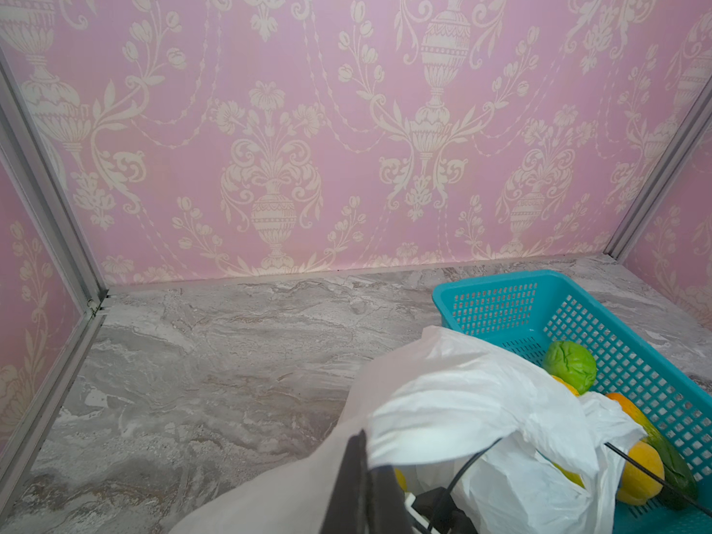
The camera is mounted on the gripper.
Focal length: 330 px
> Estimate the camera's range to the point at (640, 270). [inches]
32.1in
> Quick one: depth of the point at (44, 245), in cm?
52.0cm
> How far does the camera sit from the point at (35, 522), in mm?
335mm
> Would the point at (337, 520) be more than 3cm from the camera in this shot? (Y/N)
Y
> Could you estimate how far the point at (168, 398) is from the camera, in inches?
17.5in
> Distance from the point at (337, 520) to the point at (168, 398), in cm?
46.5cm
